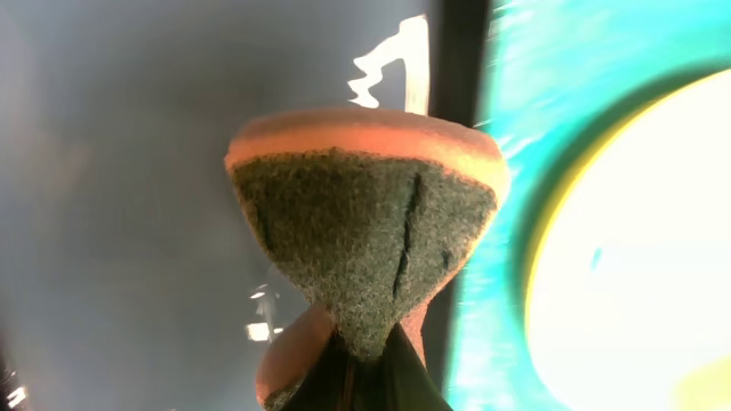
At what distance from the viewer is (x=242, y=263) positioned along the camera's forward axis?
15.3 cm

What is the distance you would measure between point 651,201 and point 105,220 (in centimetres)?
23.2

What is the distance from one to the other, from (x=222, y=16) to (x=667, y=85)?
0.181m

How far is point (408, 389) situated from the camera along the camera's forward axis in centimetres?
6.0

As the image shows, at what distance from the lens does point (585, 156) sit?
0.525 feet

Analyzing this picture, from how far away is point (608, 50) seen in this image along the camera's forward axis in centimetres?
14.9

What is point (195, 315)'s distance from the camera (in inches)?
6.18

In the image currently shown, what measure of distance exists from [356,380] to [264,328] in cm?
10.3

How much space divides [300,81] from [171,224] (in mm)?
74

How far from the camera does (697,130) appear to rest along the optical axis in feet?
0.525

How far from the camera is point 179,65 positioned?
126 mm

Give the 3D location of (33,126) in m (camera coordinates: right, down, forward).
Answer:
(-0.113, -0.027, 0.125)

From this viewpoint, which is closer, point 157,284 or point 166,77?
point 166,77

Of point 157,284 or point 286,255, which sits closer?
point 286,255

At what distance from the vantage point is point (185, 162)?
0.137m

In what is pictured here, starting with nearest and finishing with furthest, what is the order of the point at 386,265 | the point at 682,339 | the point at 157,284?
the point at 386,265 → the point at 157,284 → the point at 682,339

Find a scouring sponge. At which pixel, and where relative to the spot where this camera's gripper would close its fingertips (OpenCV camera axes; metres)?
[366, 228], offset (0.001, -0.030, -0.027)

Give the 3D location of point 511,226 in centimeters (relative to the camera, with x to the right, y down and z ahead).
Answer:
(6.6, 0.9, 16.9)
